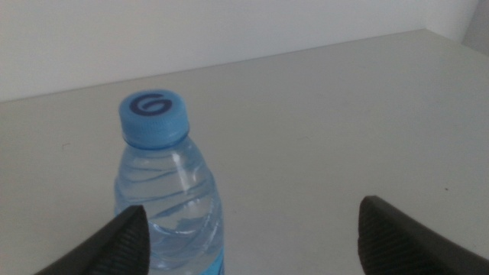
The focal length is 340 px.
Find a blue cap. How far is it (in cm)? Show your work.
Location: (151, 109)
Edges: (122, 124), (186, 113)
Size in the image = √((186 - 122)² + (124 - 113)²) = 65 px
Actual size ≈ 2.8 cm
Depth = focal length × actual size / size in the image = 340 × 2.8 / 65 = 14.6 cm
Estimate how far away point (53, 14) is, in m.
0.41
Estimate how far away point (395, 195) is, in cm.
35.4
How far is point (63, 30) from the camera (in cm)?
43.1
